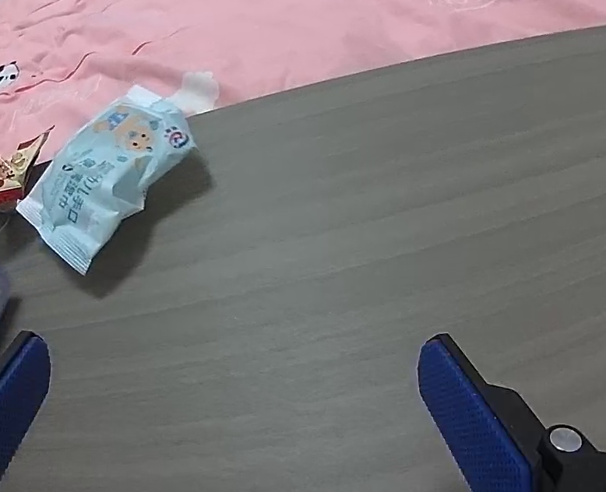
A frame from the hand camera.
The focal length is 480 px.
What depth would a depth sensor at the camera report for point (458, 299)? (in cm) Answer in JSON.
=> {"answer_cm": 19.7}
Point (320, 128) and point (206, 321): which is further from the camera? Answer in JSON.
=> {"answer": "point (320, 128)"}
What's the distance to the packet at (118, 175) from the camera position? (in cm) Answer in JSON.
=> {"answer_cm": 23.0}
